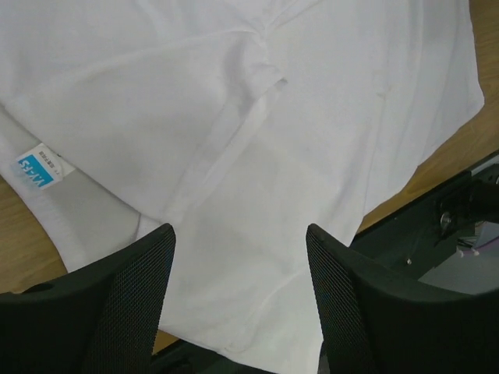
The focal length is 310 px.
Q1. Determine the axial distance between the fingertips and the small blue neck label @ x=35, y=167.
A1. 5.7cm

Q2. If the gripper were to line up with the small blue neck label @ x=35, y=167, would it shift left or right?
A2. Left

